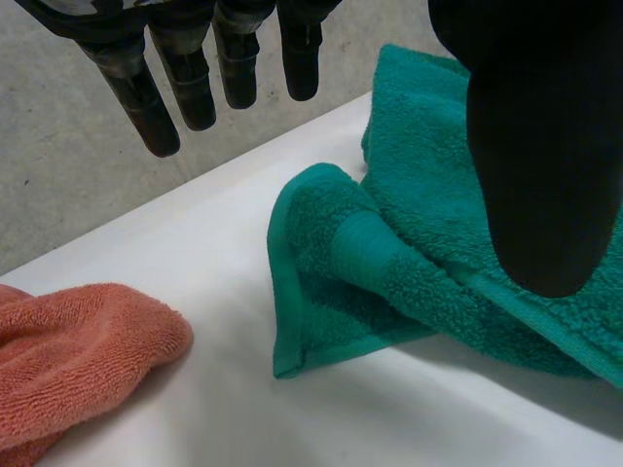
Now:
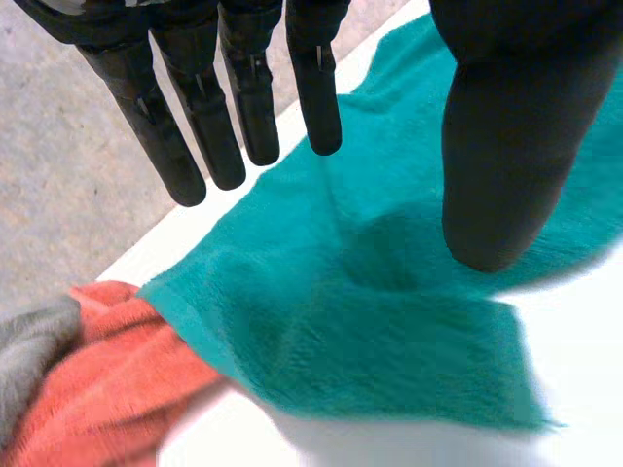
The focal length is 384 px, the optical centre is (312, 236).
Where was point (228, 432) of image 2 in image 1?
out of view
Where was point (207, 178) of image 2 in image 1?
[156, 196]
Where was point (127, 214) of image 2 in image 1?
[55, 214]
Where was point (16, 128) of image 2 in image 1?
out of view
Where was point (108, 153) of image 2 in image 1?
[53, 145]
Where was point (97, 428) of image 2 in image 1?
out of view
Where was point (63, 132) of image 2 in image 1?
[6, 112]
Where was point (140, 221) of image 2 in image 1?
[69, 225]
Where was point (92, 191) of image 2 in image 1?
[23, 180]
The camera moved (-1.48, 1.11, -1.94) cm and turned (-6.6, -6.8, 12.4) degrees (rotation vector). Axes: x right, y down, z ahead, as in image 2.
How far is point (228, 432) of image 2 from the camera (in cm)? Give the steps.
In image 1: out of view, so can't triangulate
Depth ~ 20.4 cm
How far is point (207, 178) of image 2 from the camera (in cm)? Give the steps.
In image 1: (156, 196)
Lens distortion: small
With the camera's turn undone = (156, 196) rotated by (6.6, 6.8, -12.4) degrees = (195, 182)
Parallax in x = 195 - 207 = -12 px
Pixels from centre = 195 - 312 = -117 px
Depth = (focal length * move right - pixels from centre * move ahead) / parallax = (384 * (-1.48) - (-117) * (-1.94)) / (-12) = (-568.32 - 226.98) / (-12) = -795.3 / (-12) = 66.3 cm
